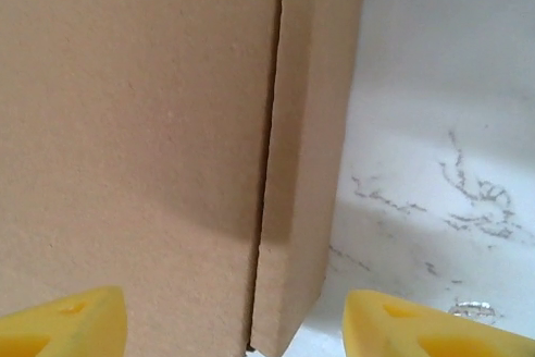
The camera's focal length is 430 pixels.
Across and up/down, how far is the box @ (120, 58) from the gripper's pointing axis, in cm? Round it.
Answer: Left 3cm; up 4cm
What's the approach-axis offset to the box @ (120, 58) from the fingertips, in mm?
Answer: About 49mm
